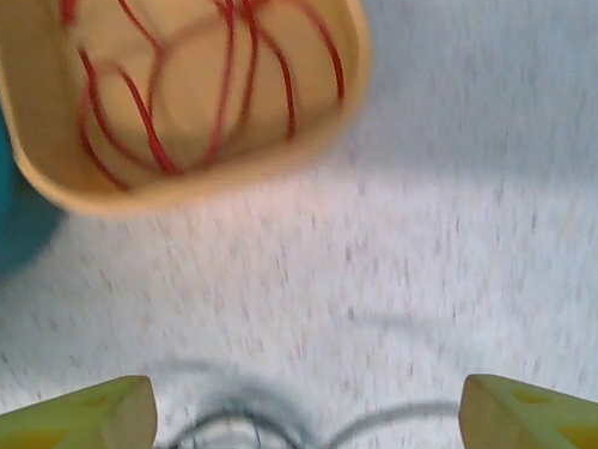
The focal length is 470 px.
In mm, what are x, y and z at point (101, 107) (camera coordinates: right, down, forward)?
(-112, -66, 265)

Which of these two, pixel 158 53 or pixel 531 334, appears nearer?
pixel 531 334

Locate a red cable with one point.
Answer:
(233,42)

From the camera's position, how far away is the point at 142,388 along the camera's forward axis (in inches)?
3.44

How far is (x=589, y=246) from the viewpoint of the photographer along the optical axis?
24.8cm

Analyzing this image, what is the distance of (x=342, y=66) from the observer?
0.24 metres

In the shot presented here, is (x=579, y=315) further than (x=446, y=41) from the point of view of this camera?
No

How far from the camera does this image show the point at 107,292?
25.5cm

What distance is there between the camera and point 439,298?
0.811 ft

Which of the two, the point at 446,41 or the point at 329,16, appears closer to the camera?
the point at 329,16

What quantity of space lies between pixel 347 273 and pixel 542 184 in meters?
0.12

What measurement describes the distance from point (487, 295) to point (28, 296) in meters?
0.25

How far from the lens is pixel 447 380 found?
0.791 feet

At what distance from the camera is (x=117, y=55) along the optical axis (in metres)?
0.27

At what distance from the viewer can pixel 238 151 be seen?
25.7 centimetres

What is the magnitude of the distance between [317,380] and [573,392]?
0.432 ft

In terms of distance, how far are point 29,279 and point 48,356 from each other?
4.3 cm

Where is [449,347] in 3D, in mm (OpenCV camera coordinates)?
(78, 64, 243)
